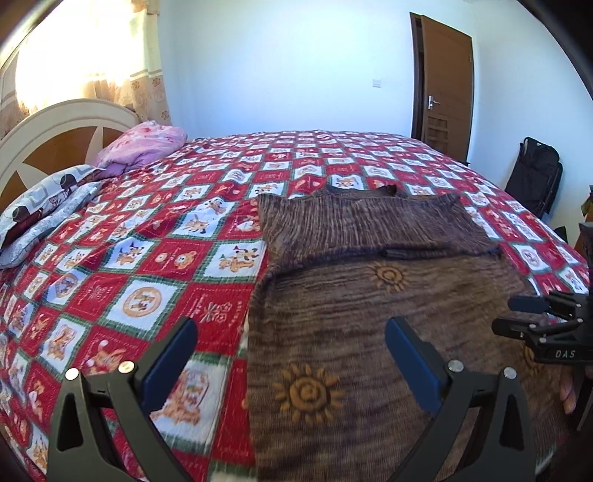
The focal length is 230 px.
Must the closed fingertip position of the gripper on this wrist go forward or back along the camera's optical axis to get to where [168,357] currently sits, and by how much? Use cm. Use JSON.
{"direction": "back", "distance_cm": 5.6}

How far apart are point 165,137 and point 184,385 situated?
4.441 ft

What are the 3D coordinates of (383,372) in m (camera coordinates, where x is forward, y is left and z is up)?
(0.159, -0.078, -0.100)

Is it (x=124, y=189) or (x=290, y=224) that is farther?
(x=124, y=189)

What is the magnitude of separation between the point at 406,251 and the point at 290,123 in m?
2.214

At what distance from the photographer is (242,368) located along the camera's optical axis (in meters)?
0.175

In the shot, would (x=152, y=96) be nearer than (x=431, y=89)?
Yes

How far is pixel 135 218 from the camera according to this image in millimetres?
415

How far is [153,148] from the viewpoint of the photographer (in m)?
0.920

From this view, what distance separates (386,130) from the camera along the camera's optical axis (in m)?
2.007

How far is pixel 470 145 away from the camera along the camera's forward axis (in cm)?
188.1

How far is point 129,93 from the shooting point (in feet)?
3.471

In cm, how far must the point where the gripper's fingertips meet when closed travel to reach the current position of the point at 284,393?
7.9

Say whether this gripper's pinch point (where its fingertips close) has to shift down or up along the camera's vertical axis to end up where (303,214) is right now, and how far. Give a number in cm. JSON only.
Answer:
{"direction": "up", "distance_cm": 9.7}

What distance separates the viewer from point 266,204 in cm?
38.2

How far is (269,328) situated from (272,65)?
2430 millimetres

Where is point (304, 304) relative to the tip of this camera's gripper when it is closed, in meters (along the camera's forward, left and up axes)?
(0.092, -0.015, -0.017)

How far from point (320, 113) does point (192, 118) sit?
1368 mm

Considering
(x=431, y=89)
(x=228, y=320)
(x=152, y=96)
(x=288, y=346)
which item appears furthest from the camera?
(x=431, y=89)

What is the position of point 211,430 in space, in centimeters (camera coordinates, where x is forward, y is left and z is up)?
(12.9, 6.1, -13.9)

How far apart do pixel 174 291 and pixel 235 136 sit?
1306mm

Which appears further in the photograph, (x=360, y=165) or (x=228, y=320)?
(x=360, y=165)

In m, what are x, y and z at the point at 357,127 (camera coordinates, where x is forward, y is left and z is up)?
(2.025, -0.697, 1.298)

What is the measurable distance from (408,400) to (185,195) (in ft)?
1.870

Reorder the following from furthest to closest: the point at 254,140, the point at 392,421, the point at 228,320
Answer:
the point at 254,140, the point at 228,320, the point at 392,421

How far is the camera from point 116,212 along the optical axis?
0.489m

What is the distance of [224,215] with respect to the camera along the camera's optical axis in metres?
0.412
